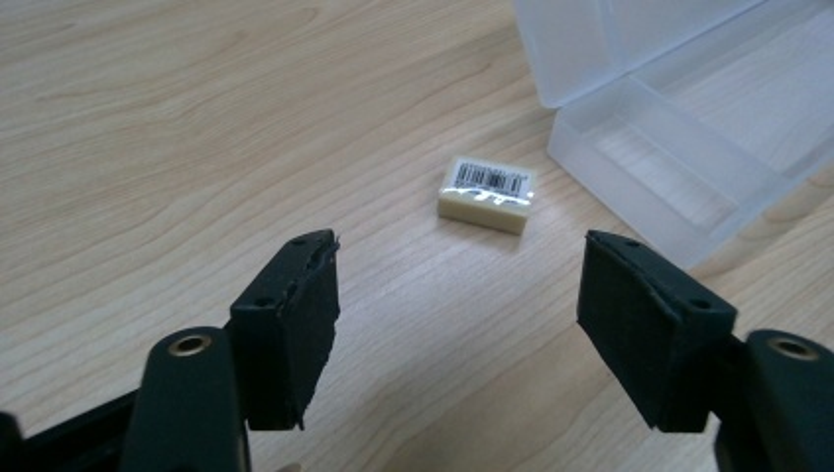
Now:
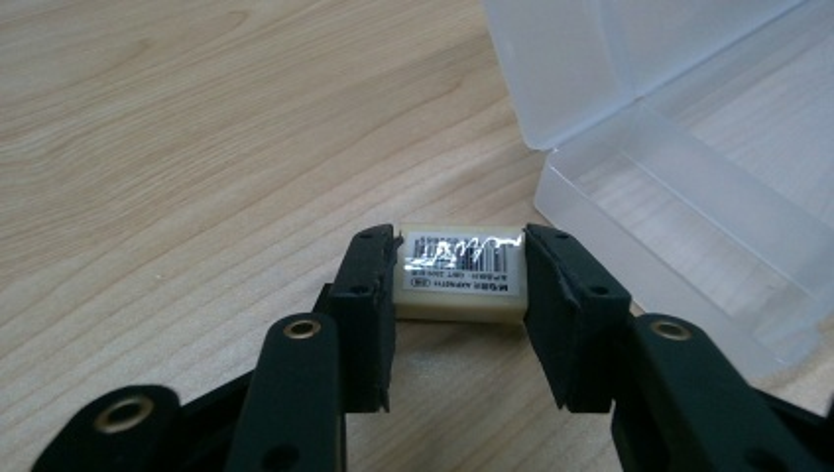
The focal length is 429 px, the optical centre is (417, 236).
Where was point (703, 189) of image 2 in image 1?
[678, 142]
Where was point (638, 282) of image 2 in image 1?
[622, 200]
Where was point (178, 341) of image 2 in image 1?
hidden
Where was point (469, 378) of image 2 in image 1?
[500, 263]
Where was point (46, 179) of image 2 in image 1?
[184, 133]
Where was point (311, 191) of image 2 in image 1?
[380, 142]
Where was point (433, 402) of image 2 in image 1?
[475, 277]
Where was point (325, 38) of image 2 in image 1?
[382, 29]
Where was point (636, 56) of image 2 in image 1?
[626, 40]
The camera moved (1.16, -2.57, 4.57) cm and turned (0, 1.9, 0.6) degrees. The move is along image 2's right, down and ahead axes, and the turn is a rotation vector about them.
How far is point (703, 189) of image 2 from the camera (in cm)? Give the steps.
Match in image 1: (678, 142)
Lens distortion: small
With the camera's turn undone = (678, 142) rotated by (0, -1.9, -0.6) degrees = (658, 141)
Shift in y = 141 - 189 = -48 px
Pixels from centre = 141 - 236 = -95 px
Depth = (focal length * move down - pixels from centre * move ahead) / shift = (429 * (-2.57) - (-95) * 4.57) / (-48) = (-1102.53 - (-434.15)) / (-48) = -668.38 / (-48) = 13.9 cm
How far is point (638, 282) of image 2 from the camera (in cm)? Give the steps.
Match in image 1: (622, 200)
Lens distortion: small
With the camera's turn undone = (622, 200) rotated by (0, -1.9, -0.6) degrees = (604, 199)
Shift in y = 199 - 282 = -83 px
Pixels from centre = 199 - 236 = -37 px
Depth = (focal length * move down - pixels from centre * move ahead) / shift = (429 * (-2.57) - (-37) * 4.57) / (-83) = (-1102.53 - (-169.09)) / (-83) = -933.44 / (-83) = 11.2 cm
